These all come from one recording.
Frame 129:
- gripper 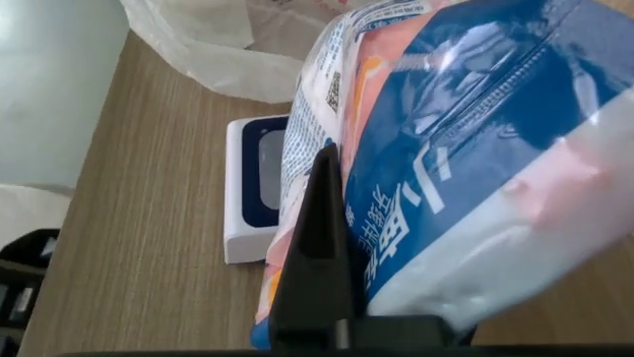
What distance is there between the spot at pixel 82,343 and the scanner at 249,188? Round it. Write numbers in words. fifteen centimetres
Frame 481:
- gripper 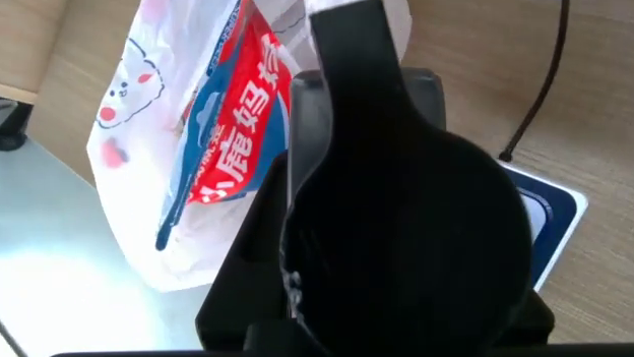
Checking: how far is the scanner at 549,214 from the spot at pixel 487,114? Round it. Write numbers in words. eight centimetres
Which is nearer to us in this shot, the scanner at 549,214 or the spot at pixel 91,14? the scanner at 549,214
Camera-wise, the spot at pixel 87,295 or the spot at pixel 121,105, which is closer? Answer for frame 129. the spot at pixel 87,295
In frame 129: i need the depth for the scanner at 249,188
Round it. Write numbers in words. twenty-four centimetres
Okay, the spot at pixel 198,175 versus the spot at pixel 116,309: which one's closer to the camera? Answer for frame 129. the spot at pixel 116,309
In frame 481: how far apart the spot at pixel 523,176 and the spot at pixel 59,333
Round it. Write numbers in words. one hundred ninety-eight centimetres
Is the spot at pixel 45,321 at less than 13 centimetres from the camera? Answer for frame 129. nope
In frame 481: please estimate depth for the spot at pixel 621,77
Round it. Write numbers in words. twenty-three centimetres
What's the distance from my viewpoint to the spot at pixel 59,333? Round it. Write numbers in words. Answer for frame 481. one hundred fifty-two centimetres
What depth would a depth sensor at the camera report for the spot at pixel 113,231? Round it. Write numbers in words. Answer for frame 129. twenty-six centimetres
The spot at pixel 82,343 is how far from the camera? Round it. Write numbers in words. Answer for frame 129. twenty-two centimetres
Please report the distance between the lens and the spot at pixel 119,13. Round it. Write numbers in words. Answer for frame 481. forty-three centimetres
